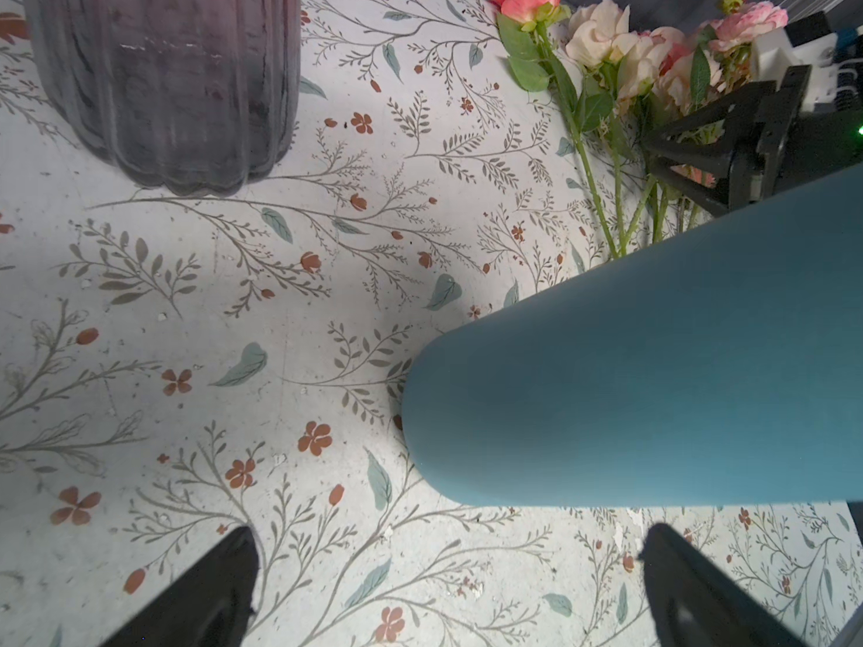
Is the sign of range_to(the vase at pixel <166, 55>) minus range_to(the pink bloom at pixel <517, 4>) positive or negative?
Negative
As a diptych made by cutting this image in two, which panel omits the vase at pixel <166, 55>, left or right?
Right
Cutting a taut straight cable from the camera to each object, which object, the pink bloom at pixel <517, 4> or the vase at pixel <166, 55>, gets the shorter cable?
The vase
